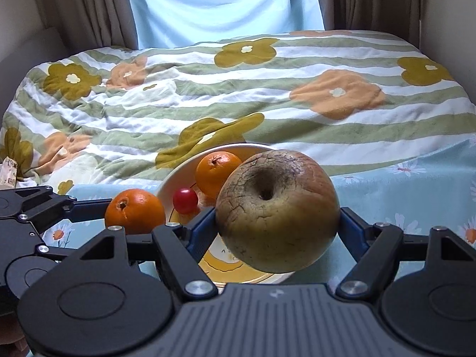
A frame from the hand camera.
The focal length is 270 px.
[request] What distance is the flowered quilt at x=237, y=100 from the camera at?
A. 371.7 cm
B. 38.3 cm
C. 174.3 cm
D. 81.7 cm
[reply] D.
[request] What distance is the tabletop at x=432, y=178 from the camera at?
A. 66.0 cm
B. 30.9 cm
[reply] B.
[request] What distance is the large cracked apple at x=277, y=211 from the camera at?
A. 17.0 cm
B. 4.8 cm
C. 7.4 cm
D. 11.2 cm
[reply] D.
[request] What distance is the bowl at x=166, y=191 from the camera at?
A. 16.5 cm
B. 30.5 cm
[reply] B.
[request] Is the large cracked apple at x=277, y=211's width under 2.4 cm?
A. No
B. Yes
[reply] A.
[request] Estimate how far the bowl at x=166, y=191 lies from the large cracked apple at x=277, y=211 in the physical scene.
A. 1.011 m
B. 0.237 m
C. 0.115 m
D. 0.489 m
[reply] B.
